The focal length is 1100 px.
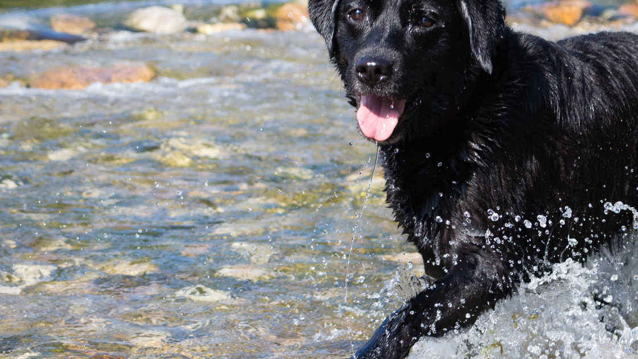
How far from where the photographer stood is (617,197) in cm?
452

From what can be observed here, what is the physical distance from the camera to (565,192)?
14.1 feet

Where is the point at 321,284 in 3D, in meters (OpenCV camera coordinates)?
(0.01, 0.50, 5.23)

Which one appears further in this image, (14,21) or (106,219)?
(14,21)

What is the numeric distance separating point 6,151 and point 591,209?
14.6 feet

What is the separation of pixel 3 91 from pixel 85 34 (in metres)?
2.91

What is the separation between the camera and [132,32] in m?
12.0

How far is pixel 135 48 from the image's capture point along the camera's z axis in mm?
11092

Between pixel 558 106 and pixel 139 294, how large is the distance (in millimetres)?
2107

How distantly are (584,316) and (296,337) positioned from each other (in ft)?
4.01

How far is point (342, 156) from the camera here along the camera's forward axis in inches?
289

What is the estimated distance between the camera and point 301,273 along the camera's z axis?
5.36m

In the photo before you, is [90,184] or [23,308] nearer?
[23,308]

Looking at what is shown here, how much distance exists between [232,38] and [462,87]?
7.68m

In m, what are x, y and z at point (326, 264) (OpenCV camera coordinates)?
(0.04, 0.42, 5.48)

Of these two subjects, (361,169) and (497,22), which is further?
(361,169)

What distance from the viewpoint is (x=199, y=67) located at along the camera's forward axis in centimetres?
1010

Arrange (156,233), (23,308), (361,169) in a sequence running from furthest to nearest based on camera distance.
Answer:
(361,169) → (156,233) → (23,308)

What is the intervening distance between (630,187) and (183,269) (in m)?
2.17

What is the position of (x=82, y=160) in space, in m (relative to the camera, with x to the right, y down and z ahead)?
(-1.55, -0.12, 7.29)

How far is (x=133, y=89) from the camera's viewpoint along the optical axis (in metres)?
9.38

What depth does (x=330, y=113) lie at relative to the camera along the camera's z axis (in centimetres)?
850

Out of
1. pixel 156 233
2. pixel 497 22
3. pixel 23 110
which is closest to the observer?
pixel 497 22
